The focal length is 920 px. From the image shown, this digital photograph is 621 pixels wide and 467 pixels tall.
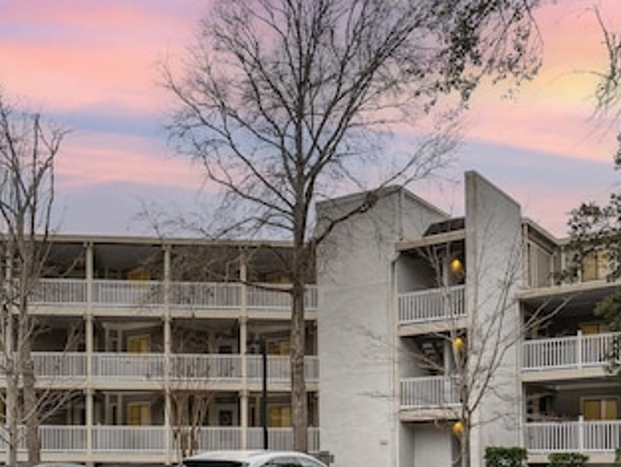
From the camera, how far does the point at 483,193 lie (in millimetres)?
28171

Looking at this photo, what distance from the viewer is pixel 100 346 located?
34727 mm

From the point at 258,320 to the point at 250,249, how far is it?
4357 millimetres

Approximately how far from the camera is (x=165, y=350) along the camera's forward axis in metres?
29.6

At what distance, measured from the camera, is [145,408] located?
34324mm

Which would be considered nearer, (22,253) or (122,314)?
(22,253)

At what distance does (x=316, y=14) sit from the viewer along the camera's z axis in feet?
83.1

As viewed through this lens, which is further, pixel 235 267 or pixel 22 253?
pixel 235 267

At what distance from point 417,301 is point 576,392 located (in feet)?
21.9

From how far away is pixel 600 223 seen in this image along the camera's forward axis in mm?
15451

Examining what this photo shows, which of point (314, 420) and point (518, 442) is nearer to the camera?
point (518, 442)

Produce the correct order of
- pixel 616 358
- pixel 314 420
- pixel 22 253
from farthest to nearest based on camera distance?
pixel 314 420 > pixel 22 253 > pixel 616 358

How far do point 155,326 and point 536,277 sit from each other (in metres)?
13.7

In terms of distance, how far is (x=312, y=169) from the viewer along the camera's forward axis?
2520 cm

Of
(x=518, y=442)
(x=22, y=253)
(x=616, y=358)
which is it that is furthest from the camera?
(x=518, y=442)

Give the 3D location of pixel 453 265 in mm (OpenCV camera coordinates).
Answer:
(4444, 1018, 29226)

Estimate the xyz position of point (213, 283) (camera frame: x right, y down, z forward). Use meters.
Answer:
(-3.19, 1.63, 29.99)

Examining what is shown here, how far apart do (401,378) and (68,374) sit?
11.3m

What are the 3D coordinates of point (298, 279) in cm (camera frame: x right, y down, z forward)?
(-33, 122, 2455)

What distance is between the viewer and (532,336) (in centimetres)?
3025

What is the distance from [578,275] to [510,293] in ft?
40.5

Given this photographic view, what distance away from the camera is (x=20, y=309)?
23.7 metres

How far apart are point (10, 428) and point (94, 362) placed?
8518 millimetres
